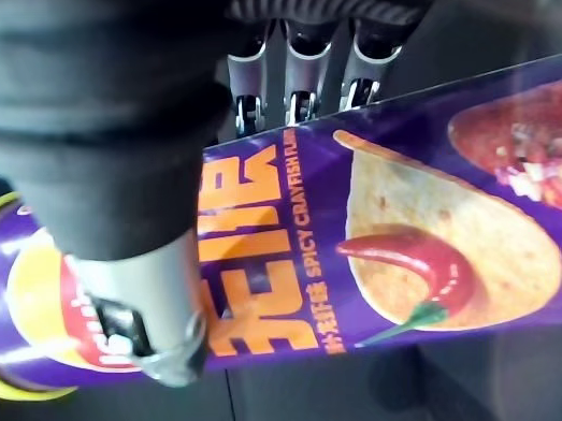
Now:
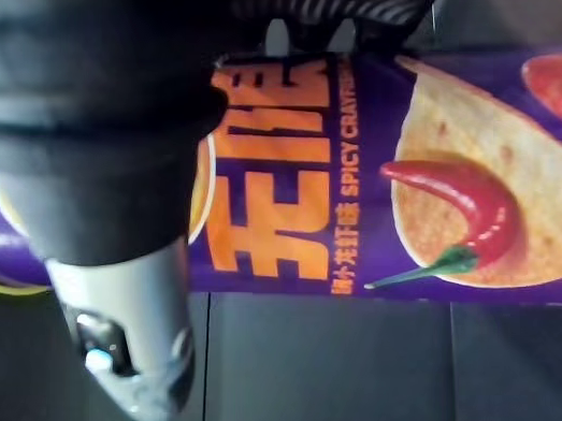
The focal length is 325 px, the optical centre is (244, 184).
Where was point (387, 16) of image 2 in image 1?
on the gripper
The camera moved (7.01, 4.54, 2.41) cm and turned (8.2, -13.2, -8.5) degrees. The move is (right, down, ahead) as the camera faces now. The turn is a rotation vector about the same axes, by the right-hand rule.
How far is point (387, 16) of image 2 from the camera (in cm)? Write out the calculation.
Same point in image 1: it moves with the camera, so can't triangulate
Depth ≈ 8.0 cm
